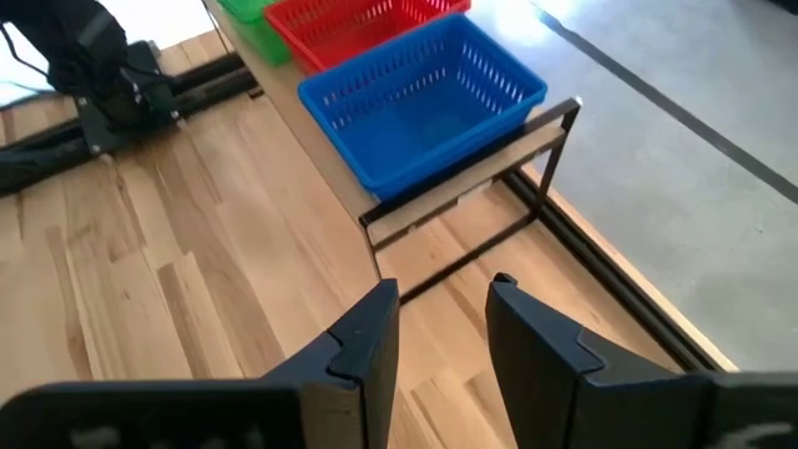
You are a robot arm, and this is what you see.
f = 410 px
What's the spacing between the jaw tips and the red basket at column 328, row 29?
Answer: ~44.7 centimetres
What's the spacing between the jaw tips and the blue basket at column 437, row 92?
Answer: ~30.7 centimetres
What's the spacing between the jaw tips and the green basket at column 269, row 51?
Answer: ~42.3 centimetres
